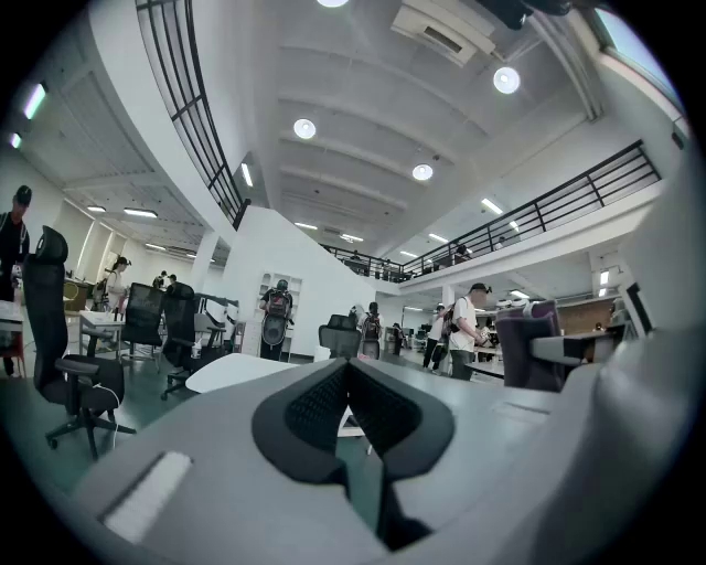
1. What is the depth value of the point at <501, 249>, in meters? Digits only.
2.694
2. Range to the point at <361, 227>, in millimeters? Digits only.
8702
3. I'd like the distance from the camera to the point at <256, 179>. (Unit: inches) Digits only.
199.1
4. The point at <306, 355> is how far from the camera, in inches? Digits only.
145.4
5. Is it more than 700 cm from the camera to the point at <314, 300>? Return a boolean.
false
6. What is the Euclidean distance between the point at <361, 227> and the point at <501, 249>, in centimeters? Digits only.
685.0
